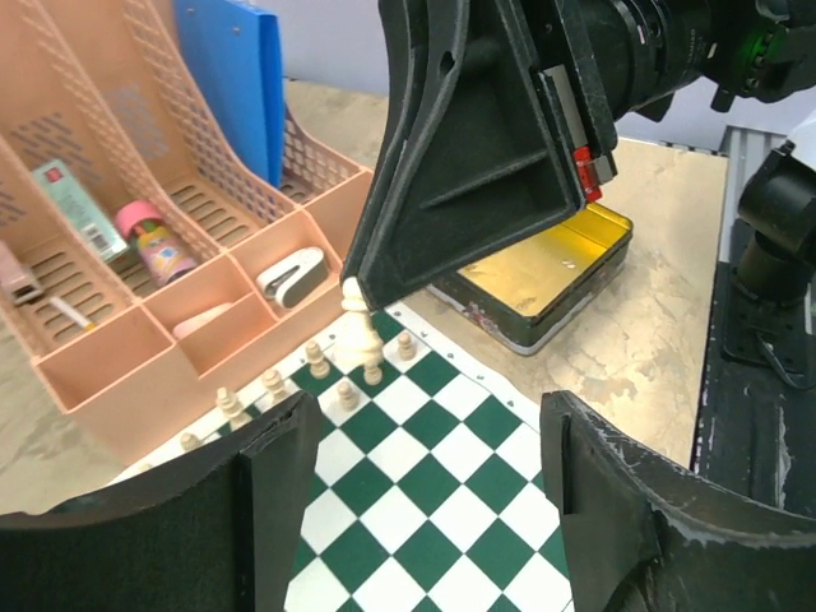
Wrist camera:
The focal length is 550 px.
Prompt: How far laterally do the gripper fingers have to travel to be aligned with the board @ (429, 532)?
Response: 1.9 centimeters left to line up with the board.

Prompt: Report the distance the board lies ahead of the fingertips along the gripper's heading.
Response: Looks like 6.9 centimeters.

